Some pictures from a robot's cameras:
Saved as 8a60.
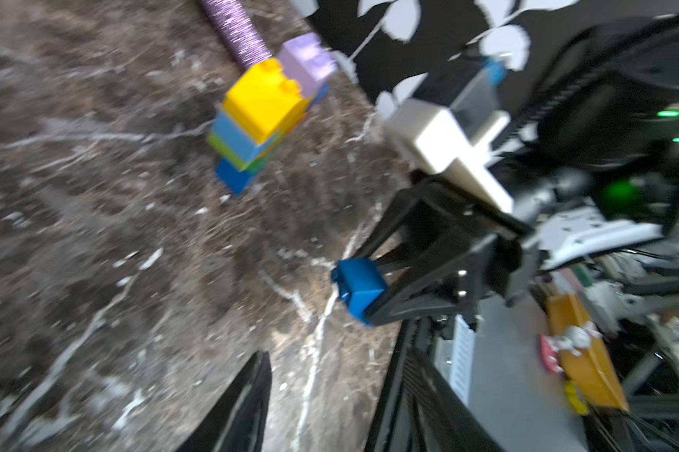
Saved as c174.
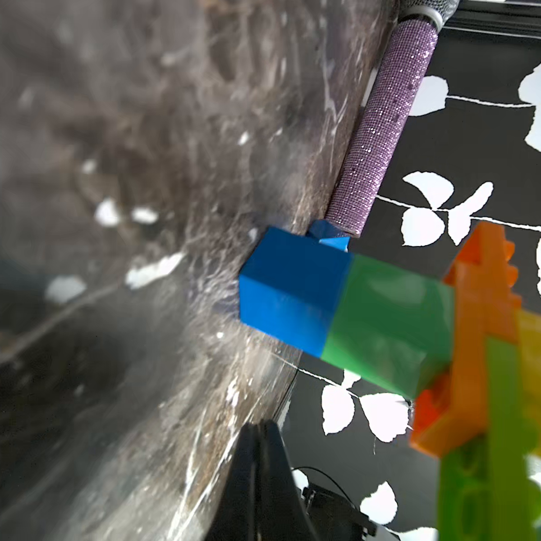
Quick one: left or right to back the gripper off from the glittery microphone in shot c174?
Left.
